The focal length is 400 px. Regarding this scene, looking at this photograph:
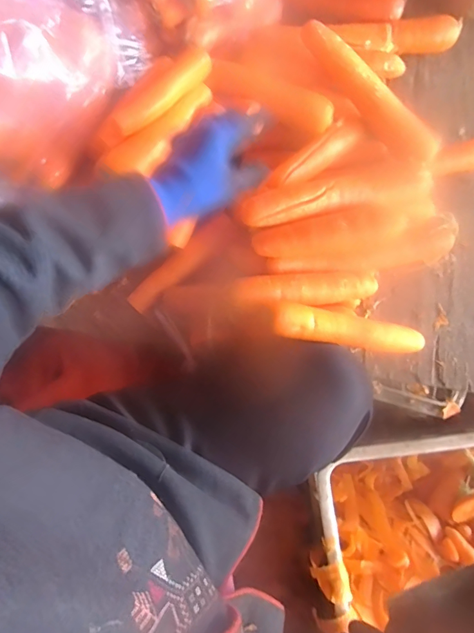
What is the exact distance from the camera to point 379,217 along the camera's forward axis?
0.471 m

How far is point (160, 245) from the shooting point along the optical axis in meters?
0.385

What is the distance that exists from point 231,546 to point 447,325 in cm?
40.9

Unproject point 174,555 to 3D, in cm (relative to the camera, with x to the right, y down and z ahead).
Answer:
(-3.7, 14.3, 24.1)

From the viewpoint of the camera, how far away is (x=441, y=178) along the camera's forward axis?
60.2cm

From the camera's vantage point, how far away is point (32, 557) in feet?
0.522

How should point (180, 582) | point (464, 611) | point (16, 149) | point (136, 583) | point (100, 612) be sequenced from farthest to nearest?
1. point (16, 149)
2. point (464, 611)
3. point (180, 582)
4. point (136, 583)
5. point (100, 612)

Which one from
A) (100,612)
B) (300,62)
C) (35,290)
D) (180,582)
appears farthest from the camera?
(300,62)

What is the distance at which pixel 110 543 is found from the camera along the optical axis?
0.677ft

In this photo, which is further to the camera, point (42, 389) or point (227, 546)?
point (42, 389)

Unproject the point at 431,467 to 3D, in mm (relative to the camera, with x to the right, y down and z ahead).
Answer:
(308, 240, 638)

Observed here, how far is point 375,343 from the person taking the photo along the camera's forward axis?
1.579 feet

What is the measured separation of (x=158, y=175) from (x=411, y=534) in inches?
22.79

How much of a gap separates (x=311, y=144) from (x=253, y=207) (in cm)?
14.7

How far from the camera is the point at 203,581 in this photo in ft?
0.816

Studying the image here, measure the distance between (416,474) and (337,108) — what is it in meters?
0.551

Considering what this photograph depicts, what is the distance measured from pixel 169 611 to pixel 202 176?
34.0cm

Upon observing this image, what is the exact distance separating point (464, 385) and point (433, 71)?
1.674 ft

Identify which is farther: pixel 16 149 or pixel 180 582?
pixel 16 149

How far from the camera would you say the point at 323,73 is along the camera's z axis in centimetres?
52.7

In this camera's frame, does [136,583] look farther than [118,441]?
No

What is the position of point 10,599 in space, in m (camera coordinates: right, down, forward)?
(-0.082, 0.103, 0.146)

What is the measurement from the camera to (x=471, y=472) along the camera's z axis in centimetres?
59.9
